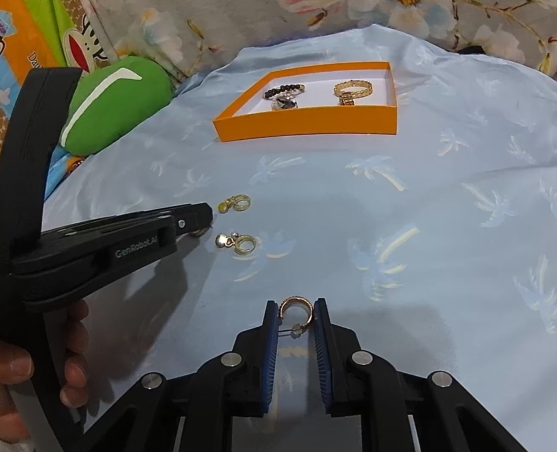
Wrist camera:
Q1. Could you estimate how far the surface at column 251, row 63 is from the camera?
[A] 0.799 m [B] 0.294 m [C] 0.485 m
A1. [C] 0.485 m

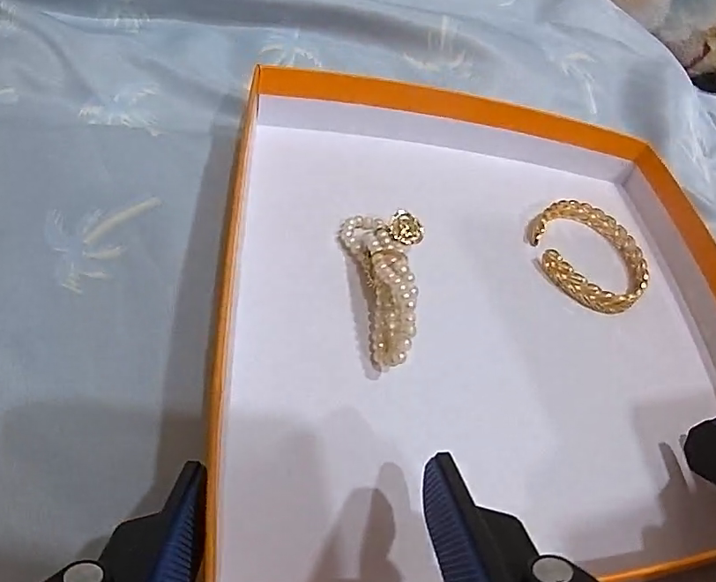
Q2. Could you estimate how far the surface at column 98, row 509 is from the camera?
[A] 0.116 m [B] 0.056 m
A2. [A] 0.116 m

